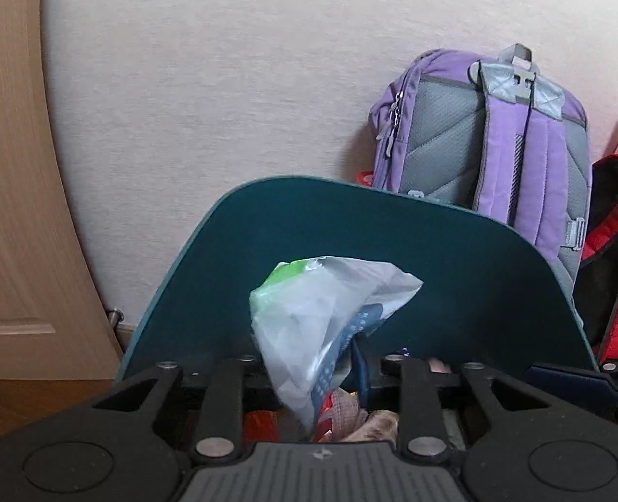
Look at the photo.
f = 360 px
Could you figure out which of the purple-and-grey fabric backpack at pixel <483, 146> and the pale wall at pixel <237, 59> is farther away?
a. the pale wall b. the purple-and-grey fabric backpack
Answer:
a
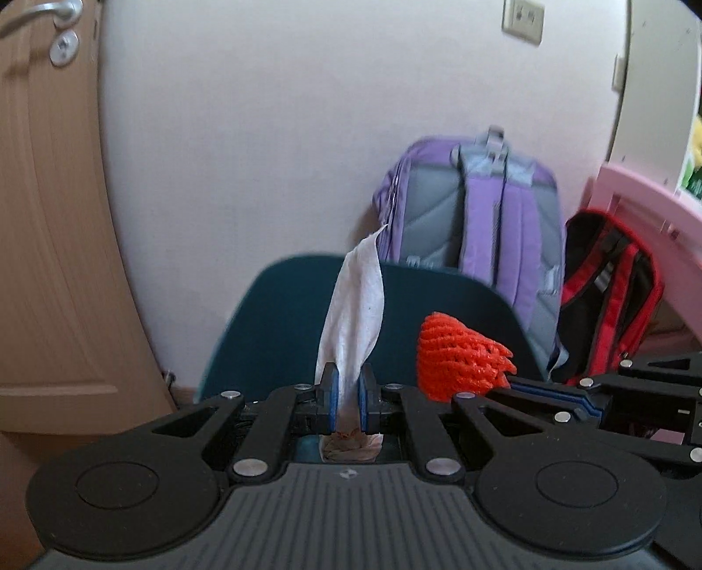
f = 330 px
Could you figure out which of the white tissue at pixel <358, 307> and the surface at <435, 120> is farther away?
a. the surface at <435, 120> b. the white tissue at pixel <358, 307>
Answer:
a
